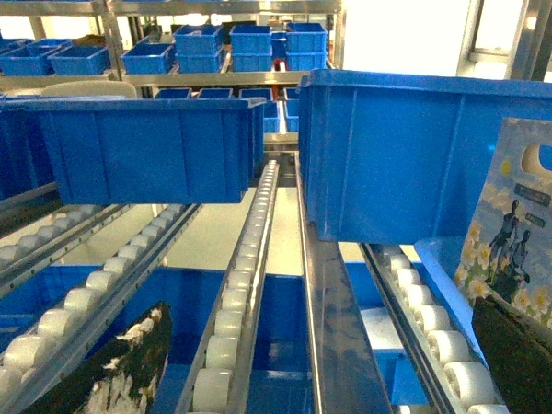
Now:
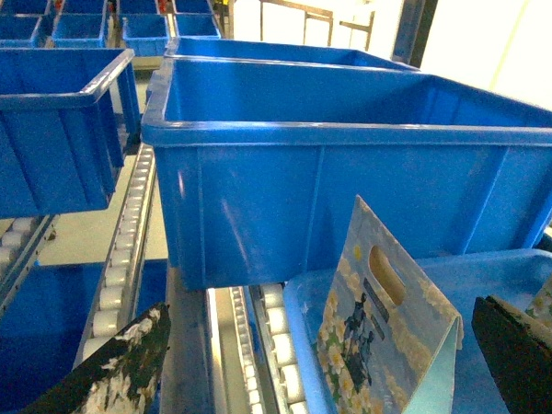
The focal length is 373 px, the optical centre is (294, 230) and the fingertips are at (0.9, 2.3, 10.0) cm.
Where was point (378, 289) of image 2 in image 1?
[535, 181]
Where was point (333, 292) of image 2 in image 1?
[474, 223]
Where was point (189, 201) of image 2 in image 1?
[340, 144]
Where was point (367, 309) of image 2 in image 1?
[519, 213]
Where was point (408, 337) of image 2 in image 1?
out of view
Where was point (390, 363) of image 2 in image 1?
out of view
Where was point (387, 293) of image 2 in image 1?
[547, 177]
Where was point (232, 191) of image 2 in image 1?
[375, 143]
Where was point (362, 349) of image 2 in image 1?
[515, 255]
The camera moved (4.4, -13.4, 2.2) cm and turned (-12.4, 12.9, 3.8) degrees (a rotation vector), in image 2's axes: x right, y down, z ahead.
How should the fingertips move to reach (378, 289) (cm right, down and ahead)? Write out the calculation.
In image 1: (535, 181)
Lens distortion: small
Corrected for the turn = (535, 181) rotated by (12.4, -12.9, -3.8) degrees = (433, 93)
Shift in y = 93 - 289 = -196 px
Pixels from centre = 93 - 230 = -137 px
Depth = (focal length * move down - pixels from centre * move ahead) / shift = (373 * (-13.4) - (-137) * 2.2) / (-196) = (-4998.2 - (-301.4)) / (-196) = -4696.8 / (-196) = 24.0 cm
Right of the camera = (x - centre x) * depth / focal length = (378 - 294) * 24.0 / 373 = 5.4 cm
Down from the camera = (y - centre y) * depth / focal length = (289 - 230) * 24.0 / 373 = 3.8 cm
Offset = (right, down, depth) - fingertips = (5.4, 3.8, 24.0) - (0.9, 2.3, 10.0) = (4.5, 1.5, 14.0) cm
Between the fingers? no
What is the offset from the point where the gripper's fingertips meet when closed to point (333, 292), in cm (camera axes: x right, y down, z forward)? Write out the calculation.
In image 1: (474, 223)
Lens distortion: small
Corrected for the turn = (474, 223) rotated by (12.4, -12.9, -3.8) degrees = (379, 135)
Shift in y = 135 - 292 = -157 px
Pixels from centre = 135 - 230 = -95 px
Depth = (focal length * move down - pixels from centre * move ahead) / shift = (373 * (-13.4) - (-95) * 2.2) / (-157) = (-4998.2 - (-209)) / (-157) = -4789.2 / (-157) = 30.5 cm
Right of the camera = (x - centre x) * depth / focal length = (333 - 294) * 30.5 / 373 = 3.2 cm
Down from the camera = (y - centre y) * depth / focal length = (292 - 230) * 30.5 / 373 = 5.1 cm
Offset = (right, down, depth) - fingertips = (3.2, 5.1, 30.5) - (0.9, 2.3, 10.0) = (2.3, 2.8, 20.5) cm
Between the fingers? no
